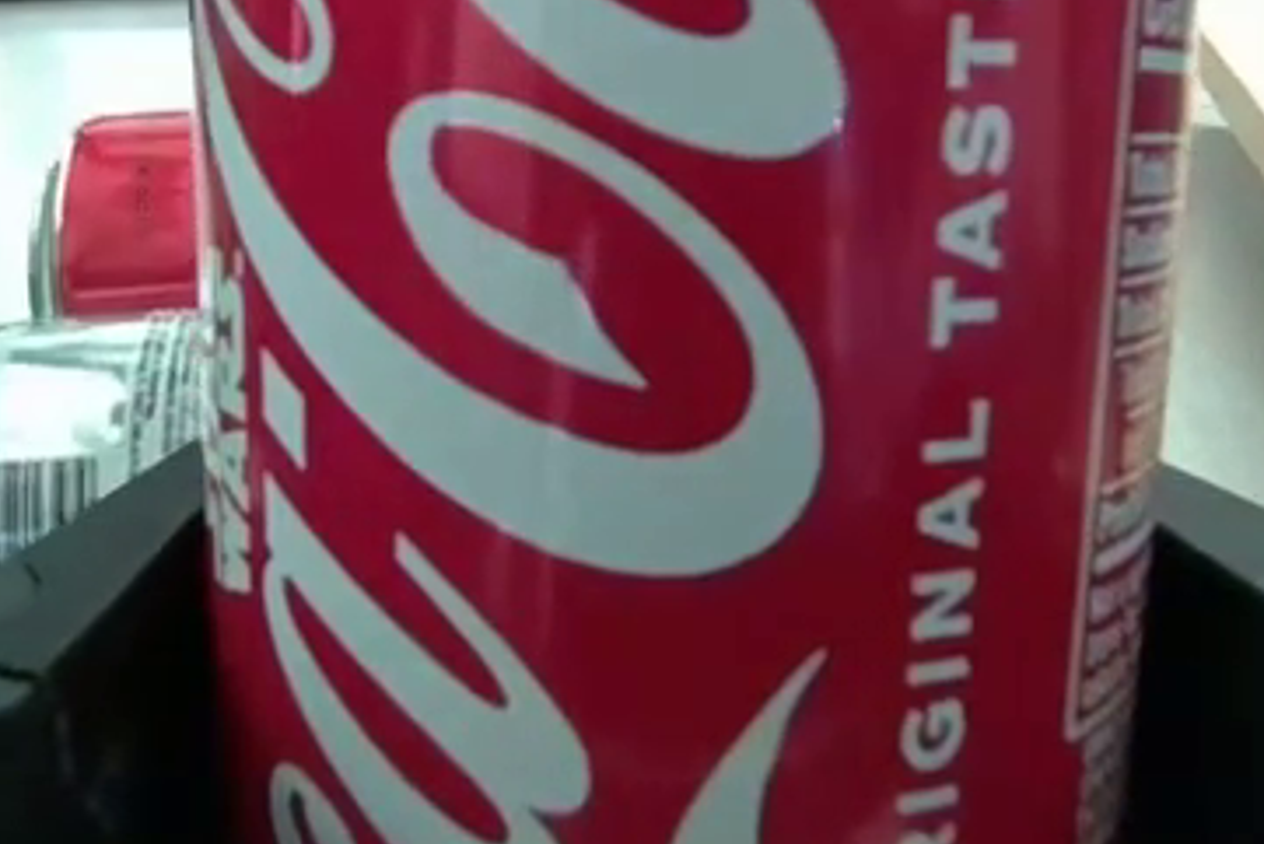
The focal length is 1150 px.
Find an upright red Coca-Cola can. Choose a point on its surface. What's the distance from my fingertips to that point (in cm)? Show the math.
Where the fingertips would meet: pixel (628, 486), depth ~ 10.9 cm
Upright red Coca-Cola can: pixel (681, 288), depth ~ 5.5 cm
Ahead = object depth - fingertip depth = 5.5 - 10.9 = -5.4 cm
Right of the fingertips ~ -0.3 cm
Down from the fingertips ~ -1.9 cm
Total distance = sqrt(ahead**2 + right**2 + down**2) = sqrt((-5.4)**2 + (-0.3)**2 + (-1.9)**2) = 5.7 cm
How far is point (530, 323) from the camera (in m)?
0.06
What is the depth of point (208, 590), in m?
0.08
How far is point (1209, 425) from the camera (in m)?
0.24
